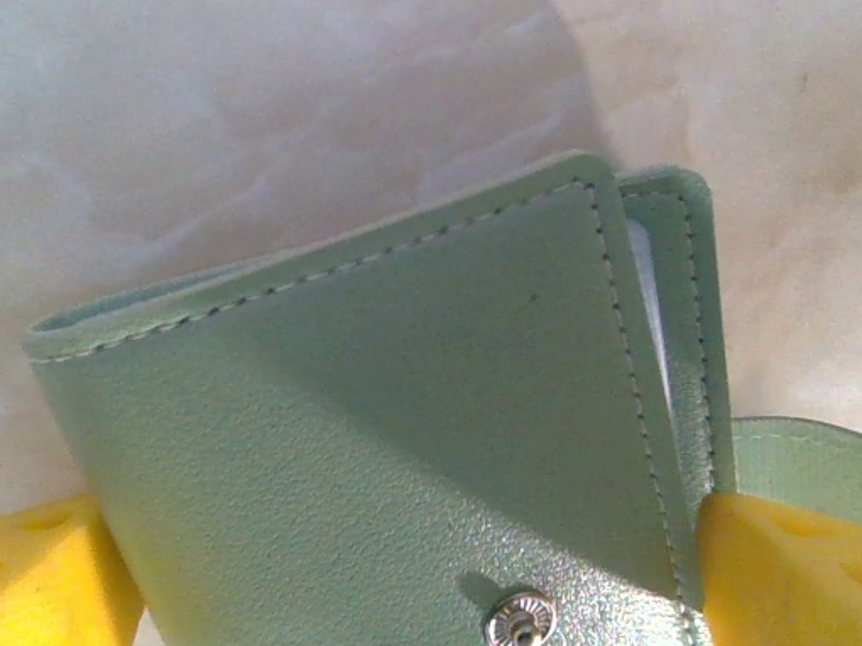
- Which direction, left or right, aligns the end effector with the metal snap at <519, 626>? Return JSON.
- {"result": "right"}
